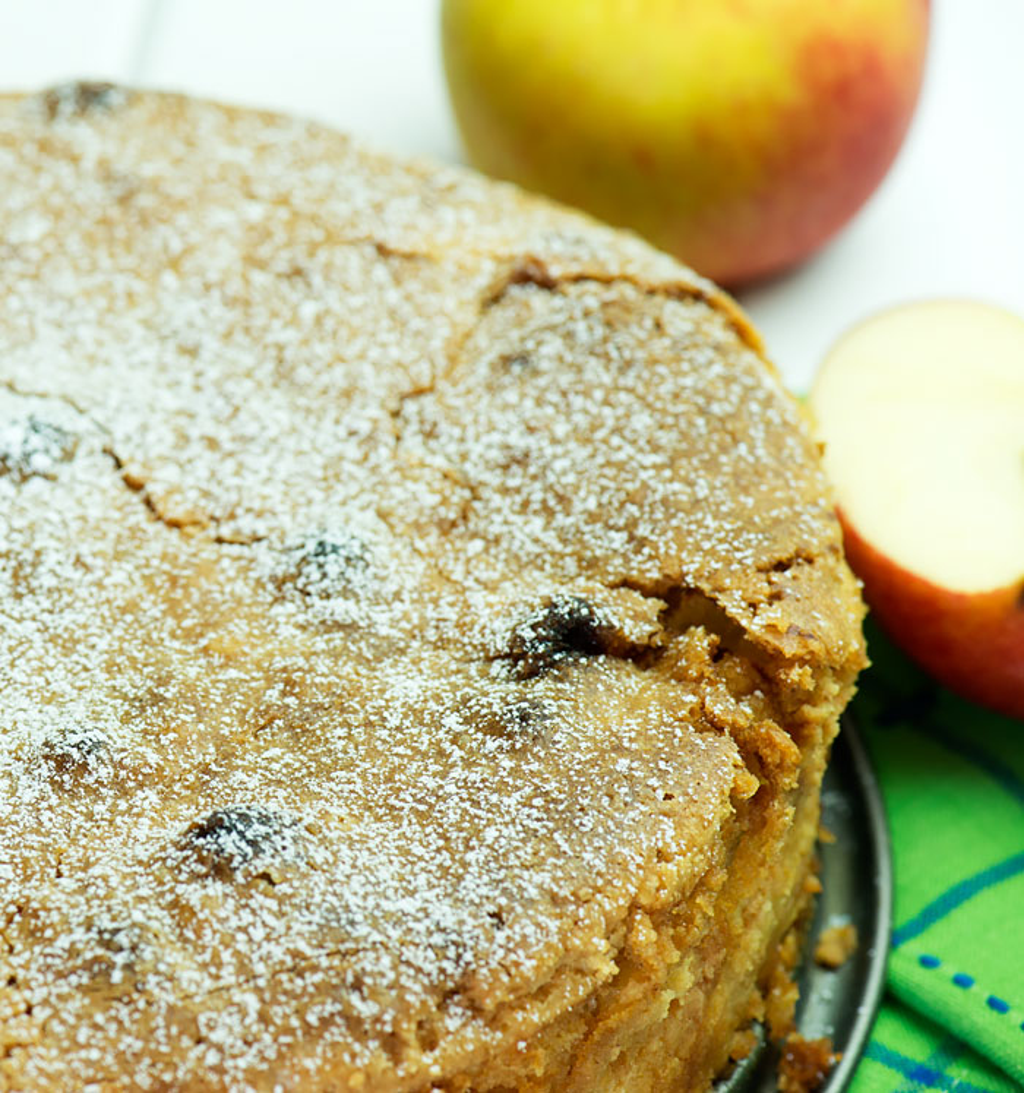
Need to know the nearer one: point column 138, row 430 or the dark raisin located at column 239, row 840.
the dark raisin located at column 239, row 840
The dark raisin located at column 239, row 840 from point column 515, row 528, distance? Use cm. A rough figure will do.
roughly 7 cm
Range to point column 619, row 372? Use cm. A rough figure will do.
roughly 32 cm
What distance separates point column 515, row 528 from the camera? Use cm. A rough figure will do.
roughly 30 cm
